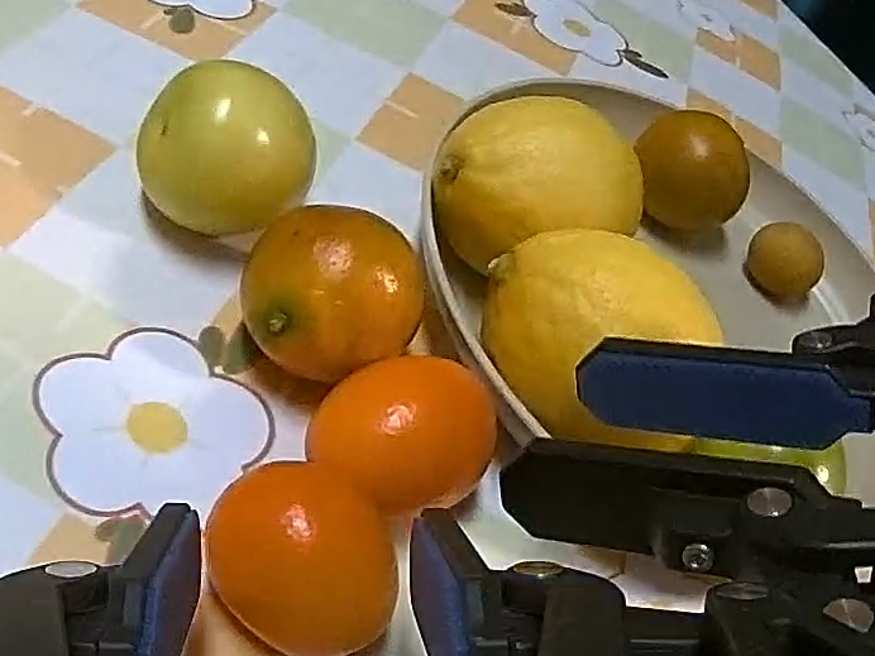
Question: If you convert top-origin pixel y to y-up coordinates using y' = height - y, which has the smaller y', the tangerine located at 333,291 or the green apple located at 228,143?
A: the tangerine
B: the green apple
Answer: A: the tangerine

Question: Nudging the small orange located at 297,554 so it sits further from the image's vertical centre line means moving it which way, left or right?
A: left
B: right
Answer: A: left

